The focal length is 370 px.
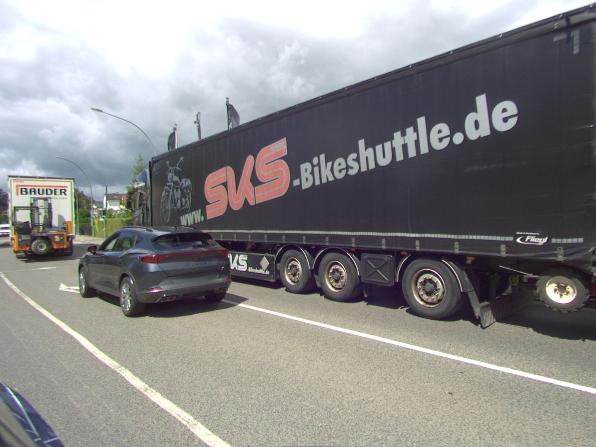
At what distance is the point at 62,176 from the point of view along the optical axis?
729 inches

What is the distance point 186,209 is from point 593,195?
34.0 ft

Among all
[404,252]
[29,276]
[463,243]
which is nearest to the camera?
[463,243]

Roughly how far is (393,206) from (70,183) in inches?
694

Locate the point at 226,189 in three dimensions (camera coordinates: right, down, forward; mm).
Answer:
(-1929, -885, 10141)

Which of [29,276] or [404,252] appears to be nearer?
[404,252]

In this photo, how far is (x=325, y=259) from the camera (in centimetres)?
780

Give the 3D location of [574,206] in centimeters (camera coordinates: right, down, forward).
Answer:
(326, -19, 423)

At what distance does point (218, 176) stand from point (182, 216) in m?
2.52

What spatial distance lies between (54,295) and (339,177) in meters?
6.91

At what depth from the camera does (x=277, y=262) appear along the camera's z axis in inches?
341

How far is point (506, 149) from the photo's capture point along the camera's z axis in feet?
15.7

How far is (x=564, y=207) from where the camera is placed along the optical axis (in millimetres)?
4335

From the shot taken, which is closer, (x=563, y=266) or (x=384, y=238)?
(x=563, y=266)

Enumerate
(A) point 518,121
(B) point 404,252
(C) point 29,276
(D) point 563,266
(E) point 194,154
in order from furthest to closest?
(C) point 29,276
(E) point 194,154
(B) point 404,252
(A) point 518,121
(D) point 563,266

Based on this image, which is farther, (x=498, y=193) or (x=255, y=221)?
(x=255, y=221)

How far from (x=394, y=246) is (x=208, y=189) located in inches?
256

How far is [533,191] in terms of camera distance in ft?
14.9

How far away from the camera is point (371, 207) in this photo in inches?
253

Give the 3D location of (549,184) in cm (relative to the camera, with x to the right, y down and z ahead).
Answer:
(310, -46, 442)

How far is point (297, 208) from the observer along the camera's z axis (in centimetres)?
784

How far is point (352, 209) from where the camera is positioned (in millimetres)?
6847

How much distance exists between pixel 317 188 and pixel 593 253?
4558 millimetres
